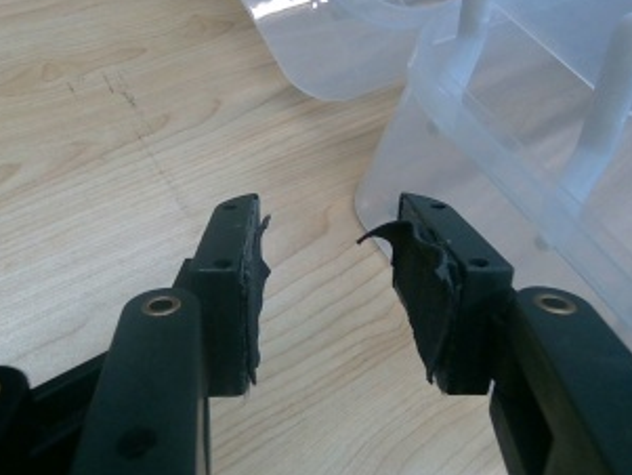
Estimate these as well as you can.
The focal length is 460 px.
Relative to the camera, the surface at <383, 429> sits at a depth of 201 millimetres.
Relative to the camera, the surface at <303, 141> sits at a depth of 275 millimetres.
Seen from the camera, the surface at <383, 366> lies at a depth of 215 millimetres.
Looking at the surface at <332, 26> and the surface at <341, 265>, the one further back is the surface at <332, 26>.
